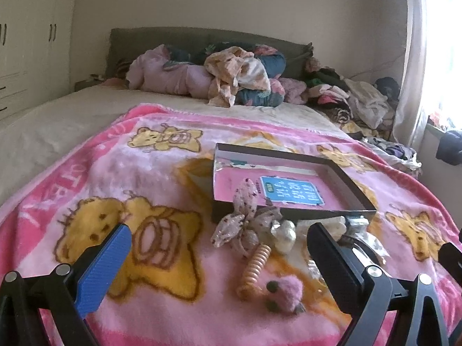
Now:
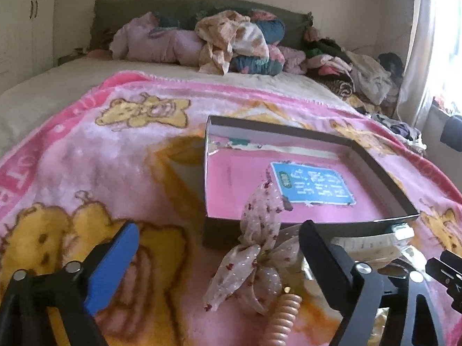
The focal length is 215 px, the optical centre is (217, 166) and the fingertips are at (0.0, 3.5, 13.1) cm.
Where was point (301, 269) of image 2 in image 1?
[270, 231]
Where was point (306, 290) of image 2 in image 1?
[275, 247]
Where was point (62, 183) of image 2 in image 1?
[111, 184]
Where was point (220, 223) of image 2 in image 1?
[221, 204]
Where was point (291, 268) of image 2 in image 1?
[265, 232]
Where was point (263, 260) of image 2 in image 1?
[247, 226]
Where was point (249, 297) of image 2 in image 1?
[238, 246]
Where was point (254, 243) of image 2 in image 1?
[240, 213]
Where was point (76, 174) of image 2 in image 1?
[121, 178]
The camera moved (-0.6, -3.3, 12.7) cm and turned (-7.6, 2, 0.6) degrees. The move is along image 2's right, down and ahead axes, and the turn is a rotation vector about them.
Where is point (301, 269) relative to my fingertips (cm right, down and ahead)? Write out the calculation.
In image 1: (270, 231)
Lens distortion: too large to triangulate
Estimated depth ≈ 14.8 cm
Right of the camera ≈ 6.7 cm
Down from the camera ≈ 8.2 cm
Offset = (right, down, depth) − fingertips = (6.7, 8.2, 14.8) − (0.0, 3.5, 13.1) = (6.7, 4.7, 1.7) cm
If I closed now, would that point be between the fingertips? no
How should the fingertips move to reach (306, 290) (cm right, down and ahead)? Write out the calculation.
In image 1: (275, 247)
Lens distortion: too large to triangulate
Estimated depth ≈ 14.8 cm
Right of the camera ≈ 7.6 cm
Down from the camera ≈ 10.5 cm
Offset = (right, down, depth) − fingertips = (7.6, 10.5, 14.8) − (0.0, 3.5, 13.1) = (7.6, 7.0, 1.7) cm
If I closed now, would that point be between the fingertips? no
